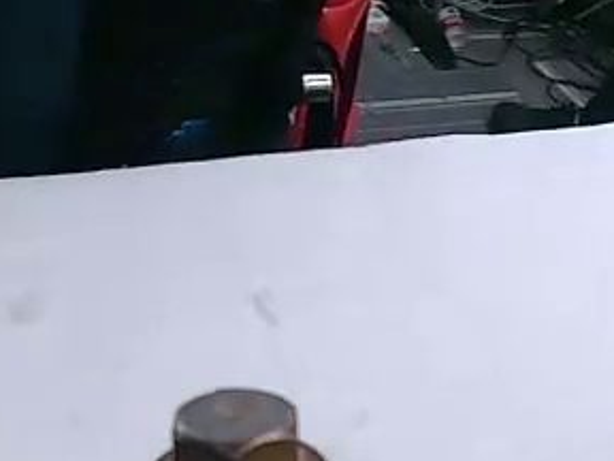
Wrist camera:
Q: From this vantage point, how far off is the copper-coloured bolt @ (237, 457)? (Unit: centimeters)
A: 10.5
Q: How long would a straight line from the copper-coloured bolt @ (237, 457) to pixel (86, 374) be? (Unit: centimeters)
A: 34.7
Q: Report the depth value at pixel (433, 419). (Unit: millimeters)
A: 447
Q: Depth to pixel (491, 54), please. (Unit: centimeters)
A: 232.4
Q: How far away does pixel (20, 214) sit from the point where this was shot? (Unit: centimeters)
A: 52.4
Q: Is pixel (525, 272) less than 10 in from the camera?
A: Nope.
